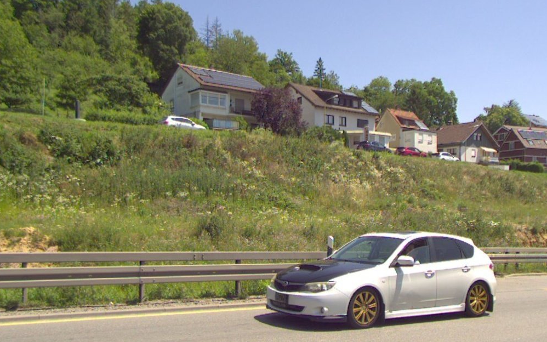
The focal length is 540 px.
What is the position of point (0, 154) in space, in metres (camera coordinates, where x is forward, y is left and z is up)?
(26.46, 13.46, 0.79)

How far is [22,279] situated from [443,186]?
151 feet

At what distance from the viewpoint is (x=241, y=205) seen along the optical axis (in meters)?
29.4

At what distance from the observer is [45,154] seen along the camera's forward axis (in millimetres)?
28200

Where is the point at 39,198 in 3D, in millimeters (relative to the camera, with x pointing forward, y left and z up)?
(24428, 10714, -1182)

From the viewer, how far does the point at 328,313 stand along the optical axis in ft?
28.7

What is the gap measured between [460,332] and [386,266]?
1.50m

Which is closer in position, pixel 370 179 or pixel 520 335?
pixel 520 335

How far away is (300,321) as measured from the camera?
7.96m

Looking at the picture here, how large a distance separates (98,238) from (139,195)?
13.4 metres

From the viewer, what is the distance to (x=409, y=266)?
341 inches

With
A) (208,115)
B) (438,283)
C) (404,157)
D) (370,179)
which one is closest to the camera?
(438,283)

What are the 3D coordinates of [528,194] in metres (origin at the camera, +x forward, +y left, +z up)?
(58.82, -27.42, -2.53)

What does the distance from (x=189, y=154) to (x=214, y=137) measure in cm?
289

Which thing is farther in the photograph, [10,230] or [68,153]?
[68,153]

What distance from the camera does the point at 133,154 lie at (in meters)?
30.2

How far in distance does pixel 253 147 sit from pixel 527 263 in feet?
67.3

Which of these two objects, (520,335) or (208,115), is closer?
(520,335)

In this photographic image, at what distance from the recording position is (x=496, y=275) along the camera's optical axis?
983 cm

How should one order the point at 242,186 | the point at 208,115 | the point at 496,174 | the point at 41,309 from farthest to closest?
1. the point at 208,115
2. the point at 496,174
3. the point at 242,186
4. the point at 41,309

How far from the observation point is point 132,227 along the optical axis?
1606cm

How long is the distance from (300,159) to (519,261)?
59.7 feet

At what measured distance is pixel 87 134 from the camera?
1213 inches
